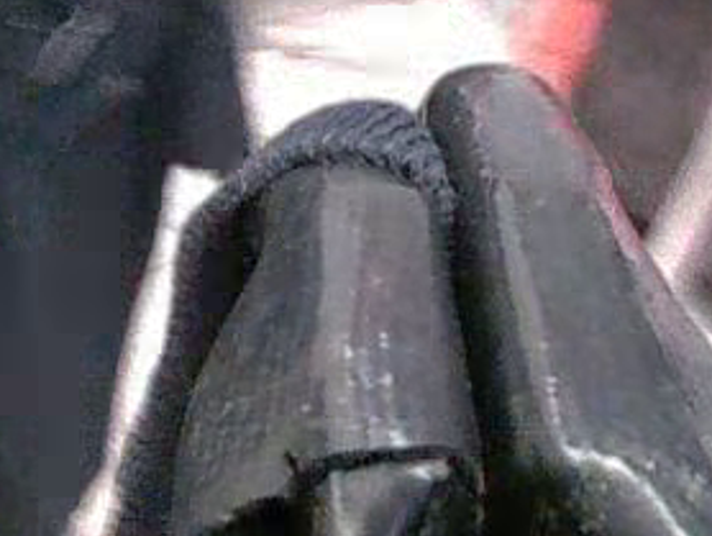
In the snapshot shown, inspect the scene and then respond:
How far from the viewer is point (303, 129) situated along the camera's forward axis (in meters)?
0.08

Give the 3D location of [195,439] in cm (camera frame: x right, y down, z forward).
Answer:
(-1.0, 1.0, 6.4)

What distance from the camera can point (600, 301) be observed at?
65mm

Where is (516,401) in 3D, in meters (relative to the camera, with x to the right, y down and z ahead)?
(0.009, 0.007, 0.061)

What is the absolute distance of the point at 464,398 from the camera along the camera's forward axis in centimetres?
6.1

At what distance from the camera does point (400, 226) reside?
0.07 metres

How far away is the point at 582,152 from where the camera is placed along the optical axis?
83 millimetres

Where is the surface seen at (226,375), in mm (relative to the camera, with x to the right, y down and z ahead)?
(-8, 6, 64)

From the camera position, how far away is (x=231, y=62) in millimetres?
532

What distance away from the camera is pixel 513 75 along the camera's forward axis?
0.09m

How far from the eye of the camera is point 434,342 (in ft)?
0.20

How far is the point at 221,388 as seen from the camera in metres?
0.06
